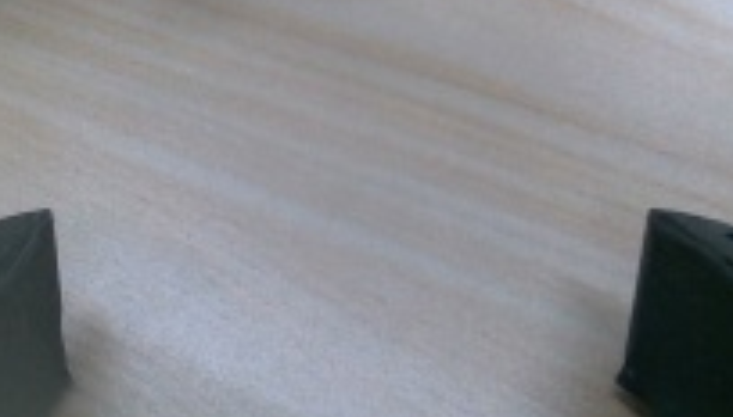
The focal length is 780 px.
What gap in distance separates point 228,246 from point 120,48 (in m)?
0.04

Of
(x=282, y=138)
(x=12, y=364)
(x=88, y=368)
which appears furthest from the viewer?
(x=282, y=138)

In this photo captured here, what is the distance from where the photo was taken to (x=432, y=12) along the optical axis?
139mm

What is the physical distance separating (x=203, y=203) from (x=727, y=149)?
8.3 cm

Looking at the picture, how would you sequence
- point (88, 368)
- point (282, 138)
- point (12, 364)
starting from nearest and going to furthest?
point (12, 364) → point (88, 368) → point (282, 138)

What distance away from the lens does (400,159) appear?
0.12 m

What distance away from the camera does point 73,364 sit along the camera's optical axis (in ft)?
0.34

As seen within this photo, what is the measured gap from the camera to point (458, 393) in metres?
0.11

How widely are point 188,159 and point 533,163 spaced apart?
54 mm

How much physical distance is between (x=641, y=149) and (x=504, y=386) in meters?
0.05

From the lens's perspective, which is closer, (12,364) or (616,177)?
(12,364)

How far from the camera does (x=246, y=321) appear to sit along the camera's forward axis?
0.11m

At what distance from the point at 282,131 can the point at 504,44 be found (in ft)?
0.14

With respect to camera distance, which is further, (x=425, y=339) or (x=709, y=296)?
(x=425, y=339)

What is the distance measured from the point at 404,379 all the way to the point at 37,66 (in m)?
0.08

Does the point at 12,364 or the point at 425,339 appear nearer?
the point at 12,364

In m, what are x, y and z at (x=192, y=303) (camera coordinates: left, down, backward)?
(0.025, 0.014, -0.109)

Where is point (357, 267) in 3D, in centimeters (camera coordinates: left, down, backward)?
(0.2, 0.9, -11.5)

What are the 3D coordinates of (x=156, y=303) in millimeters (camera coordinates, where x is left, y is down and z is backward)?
(30, 14, -109)

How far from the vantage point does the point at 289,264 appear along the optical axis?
0.373ft

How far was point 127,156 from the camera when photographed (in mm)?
120

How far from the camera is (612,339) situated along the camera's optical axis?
0.371 ft

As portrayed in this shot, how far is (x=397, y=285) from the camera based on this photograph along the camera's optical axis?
0.11m
